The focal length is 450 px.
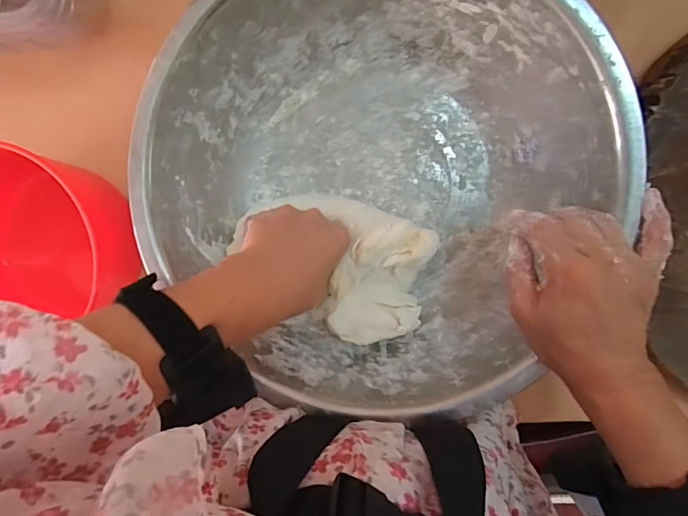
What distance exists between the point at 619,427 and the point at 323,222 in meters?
0.224

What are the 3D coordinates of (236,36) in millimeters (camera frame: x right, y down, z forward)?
(-82, -168, 339)

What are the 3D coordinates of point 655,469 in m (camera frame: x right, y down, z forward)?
(0.169, 0.114, 0.252)

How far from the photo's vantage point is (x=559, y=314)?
28.0 centimetres

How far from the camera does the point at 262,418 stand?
11.42 inches

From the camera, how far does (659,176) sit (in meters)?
0.352

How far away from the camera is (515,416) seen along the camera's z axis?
1.391 ft

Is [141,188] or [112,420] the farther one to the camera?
[141,188]

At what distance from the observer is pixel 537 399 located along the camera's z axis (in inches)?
17.09

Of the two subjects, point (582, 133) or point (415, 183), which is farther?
point (415, 183)

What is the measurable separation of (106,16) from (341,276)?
0.318m

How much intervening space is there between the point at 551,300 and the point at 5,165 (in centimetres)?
47.0

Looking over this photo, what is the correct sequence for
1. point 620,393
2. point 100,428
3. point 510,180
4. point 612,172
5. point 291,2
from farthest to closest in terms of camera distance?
point 510,180 → point 291,2 → point 612,172 → point 620,393 → point 100,428

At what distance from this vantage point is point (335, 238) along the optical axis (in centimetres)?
33.4

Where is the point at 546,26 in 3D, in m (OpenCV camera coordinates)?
(0.134, -0.154, 0.300)

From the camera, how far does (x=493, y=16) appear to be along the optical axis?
326mm

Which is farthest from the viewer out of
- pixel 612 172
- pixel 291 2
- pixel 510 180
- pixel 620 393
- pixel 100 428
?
pixel 510 180

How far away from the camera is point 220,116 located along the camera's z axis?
380 millimetres

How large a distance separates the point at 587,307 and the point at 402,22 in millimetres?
258

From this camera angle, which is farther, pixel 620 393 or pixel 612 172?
pixel 612 172

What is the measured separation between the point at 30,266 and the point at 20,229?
0.129 ft

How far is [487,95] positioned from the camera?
1.253 ft

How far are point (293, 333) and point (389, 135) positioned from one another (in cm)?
19.5
